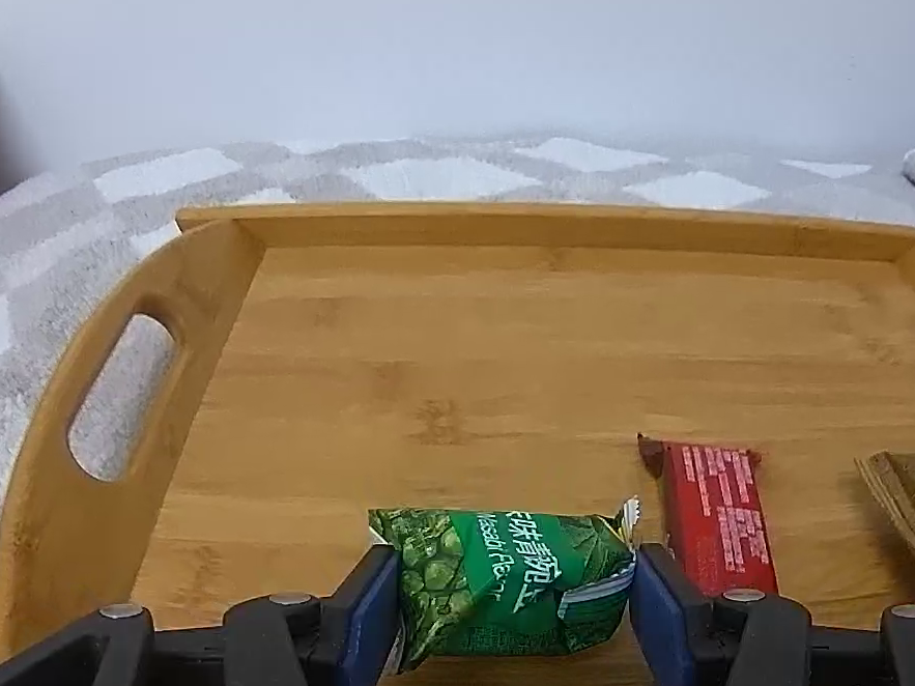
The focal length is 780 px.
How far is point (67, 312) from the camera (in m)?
0.302
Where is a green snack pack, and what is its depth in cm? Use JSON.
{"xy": [506, 577], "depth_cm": 13.7}
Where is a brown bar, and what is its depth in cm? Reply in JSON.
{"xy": [718, 515], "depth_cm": 19.4}
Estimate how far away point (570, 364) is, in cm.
27.0
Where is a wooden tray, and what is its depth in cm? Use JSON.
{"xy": [216, 365], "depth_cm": 26.0}
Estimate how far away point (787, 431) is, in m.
0.248
